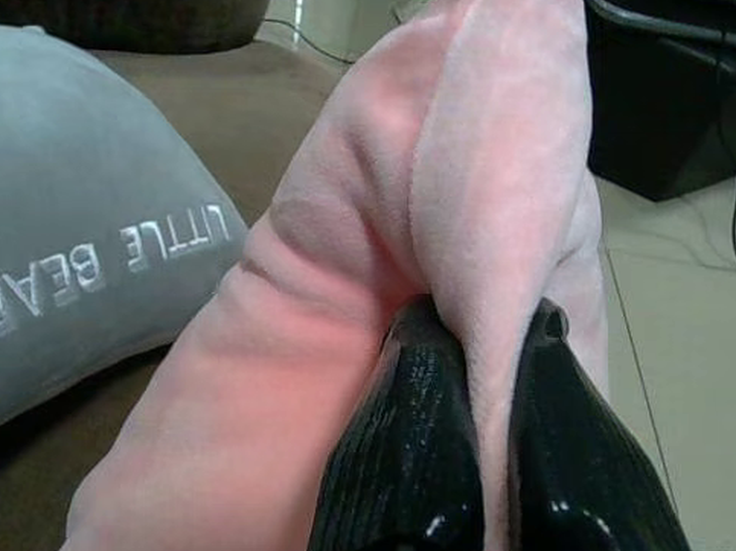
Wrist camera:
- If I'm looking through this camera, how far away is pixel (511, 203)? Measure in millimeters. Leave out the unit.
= 84
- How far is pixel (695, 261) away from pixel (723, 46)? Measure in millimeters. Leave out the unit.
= 398
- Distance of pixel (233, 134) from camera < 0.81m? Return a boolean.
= true
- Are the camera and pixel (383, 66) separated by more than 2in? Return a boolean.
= true
